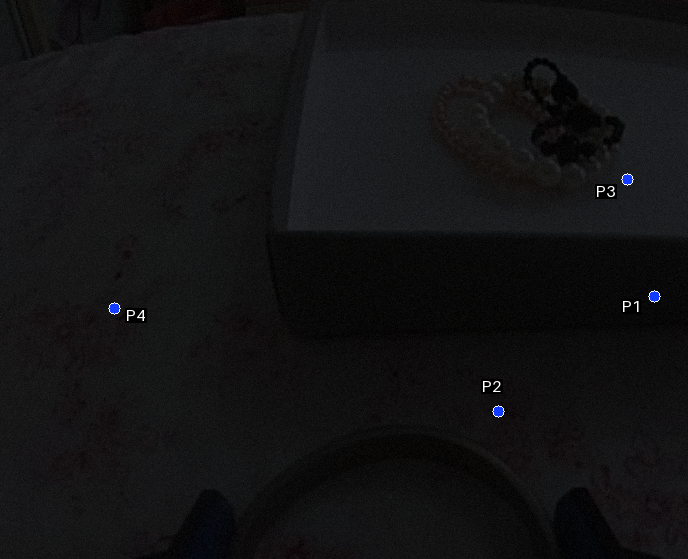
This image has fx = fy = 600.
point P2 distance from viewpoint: 0.14m.
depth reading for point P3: 0.20m.
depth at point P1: 0.14m.
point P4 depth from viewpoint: 0.17m.
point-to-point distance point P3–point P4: 0.18m.
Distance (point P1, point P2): 0.05m.
